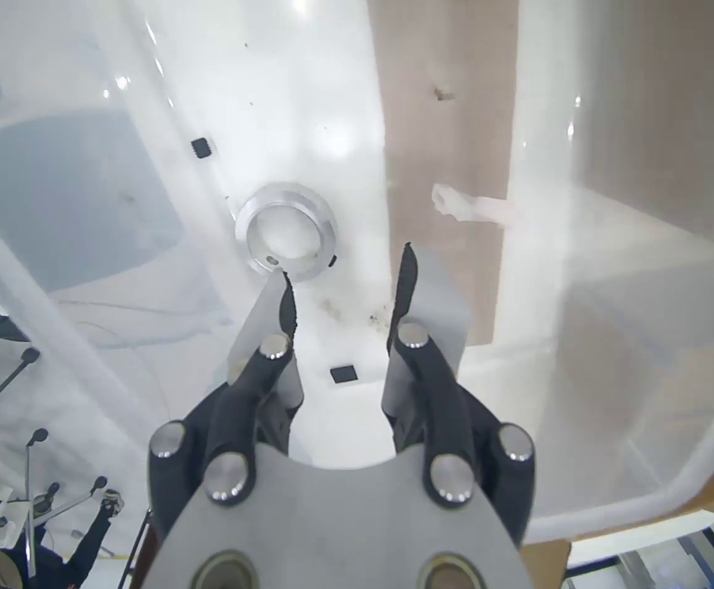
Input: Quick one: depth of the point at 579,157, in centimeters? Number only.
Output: 13.2
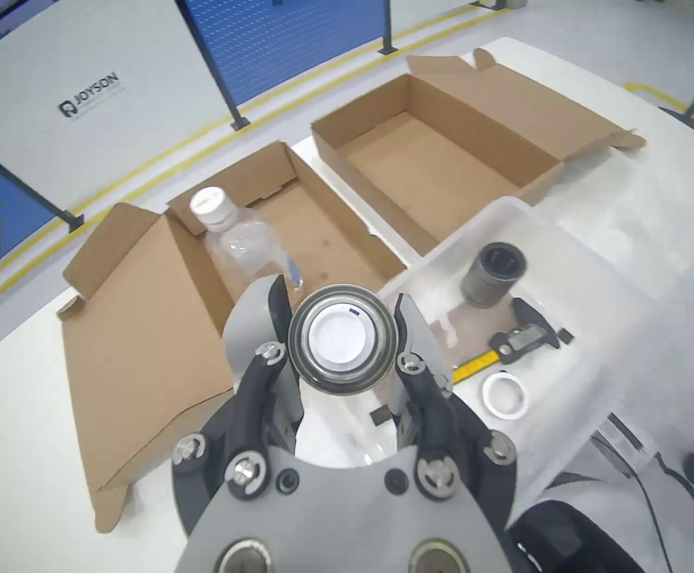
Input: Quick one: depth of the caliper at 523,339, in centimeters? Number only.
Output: 28.8
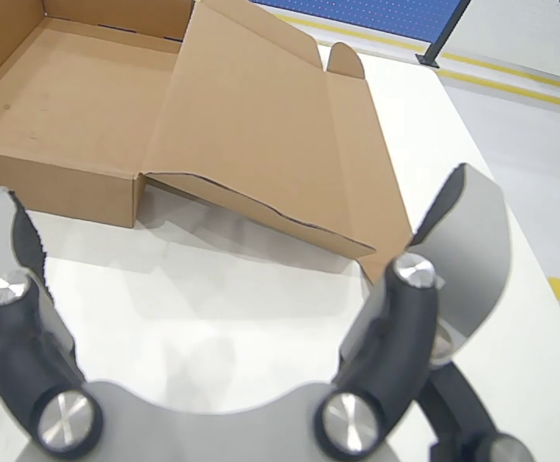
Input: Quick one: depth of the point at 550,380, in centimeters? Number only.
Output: 34.8
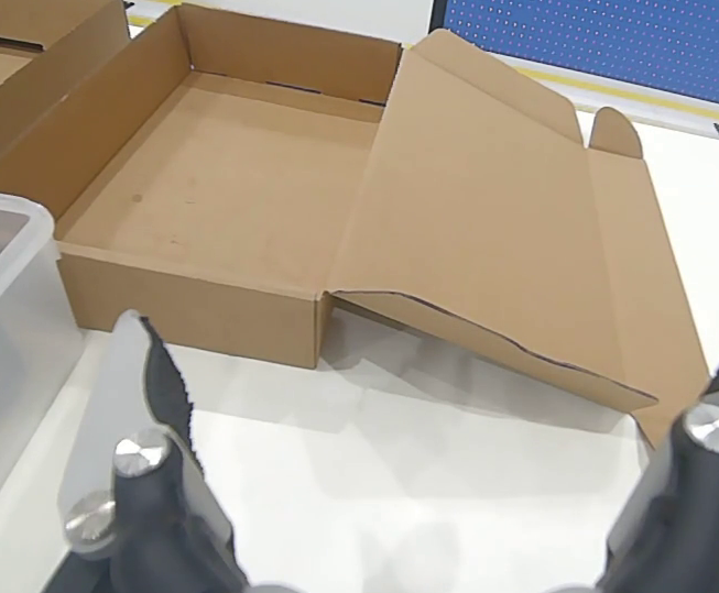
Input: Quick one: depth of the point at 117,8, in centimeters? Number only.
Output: 49.2
